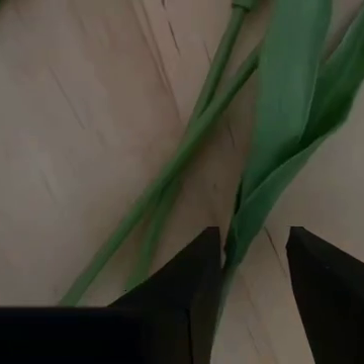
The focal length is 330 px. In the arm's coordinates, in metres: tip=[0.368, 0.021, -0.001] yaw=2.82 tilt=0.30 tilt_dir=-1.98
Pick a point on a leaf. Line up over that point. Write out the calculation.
Leaf: pixel (289, 111)
Spot straight below the gripper: (258, 239)
Error right in the picture: about 0.007 m
Error up in the picture: about 0.040 m
Picture right, in the arm's axes = (cos(yaw), sin(yaw)) = (cos(2.82), sin(2.82)) = (-0.949, 0.316)
Picture up, in the arm's axes = (-sin(yaw), cos(yaw)) = (-0.316, -0.949)
Move = error right * picture right + error up * picture up = 0.007 * (-0.949, 0.316) + 0.040 * (-0.316, -0.949) = (-0.019, -0.036) m
Goal = tip + move = (0.368, 0.021) + (-0.019, -0.036) = (0.349, -0.015) m
Distance to move = sqrt((-0.019)^2 + (-0.036)^2) = 0.041 m
Lined up to begin with (within 0.02 m)? 0.041 >= 0.02, so no
